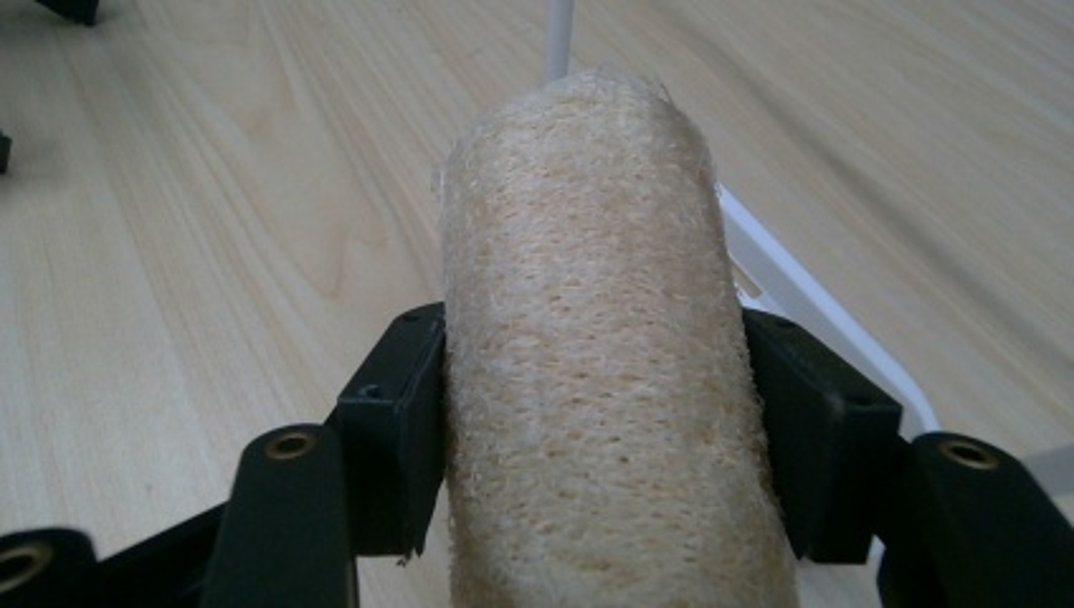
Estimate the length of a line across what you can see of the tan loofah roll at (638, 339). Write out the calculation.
True size ≈ 4.4 cm
Edge pixels: (448, 345), (744, 337)
Apparent size = √((744 - 448)² + (345 - 337)²) = 296 px
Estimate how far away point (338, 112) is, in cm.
21.4
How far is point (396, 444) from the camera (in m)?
0.067
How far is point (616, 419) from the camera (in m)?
0.067
